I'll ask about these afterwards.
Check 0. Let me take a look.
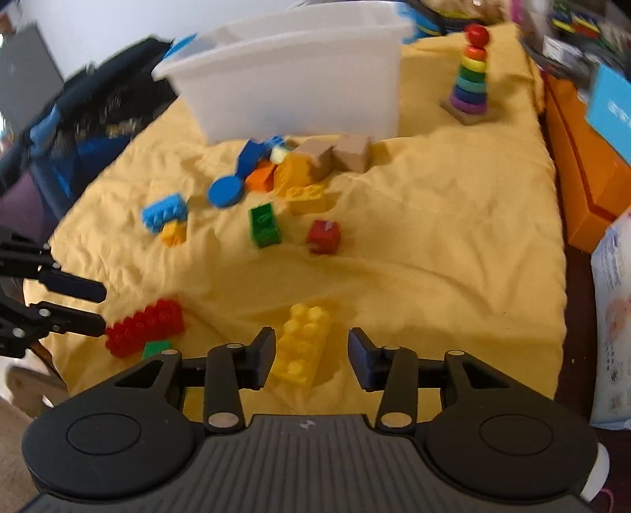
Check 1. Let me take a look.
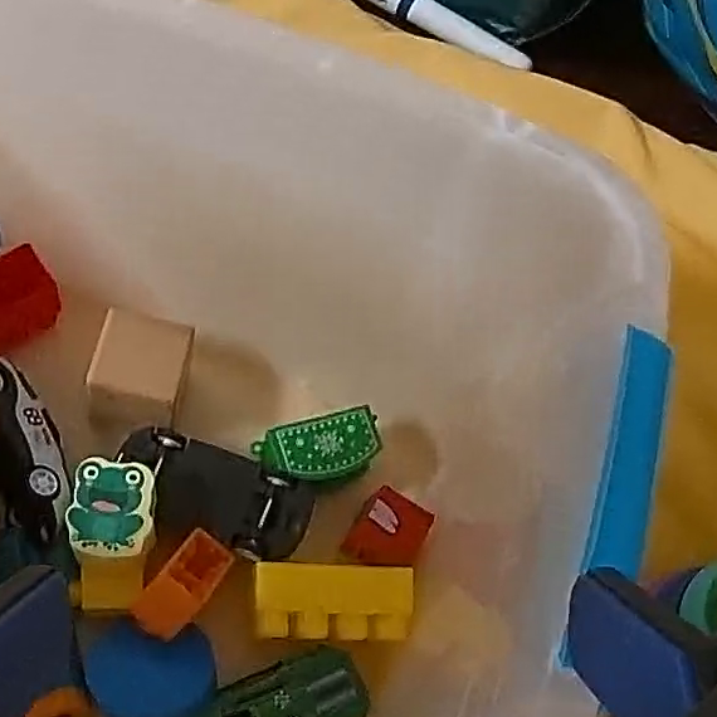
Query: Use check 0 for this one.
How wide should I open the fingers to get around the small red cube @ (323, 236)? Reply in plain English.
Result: A gripper closing on the small red cube @ (323, 236) needs an opening of about 26 millimeters.
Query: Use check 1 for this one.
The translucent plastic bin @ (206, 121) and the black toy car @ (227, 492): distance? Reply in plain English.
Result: The black toy car @ (227, 492) lies at a distance from the translucent plastic bin @ (206, 121) of about 109 millimeters.
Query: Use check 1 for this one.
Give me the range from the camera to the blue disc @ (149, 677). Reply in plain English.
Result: From the lens, the blue disc @ (149, 677) is about 245 millimeters away.
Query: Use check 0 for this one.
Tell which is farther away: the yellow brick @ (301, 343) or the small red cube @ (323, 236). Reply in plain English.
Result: Measured from the camera, the farther of the yellow brick @ (301, 343) and the small red cube @ (323, 236) is the small red cube.
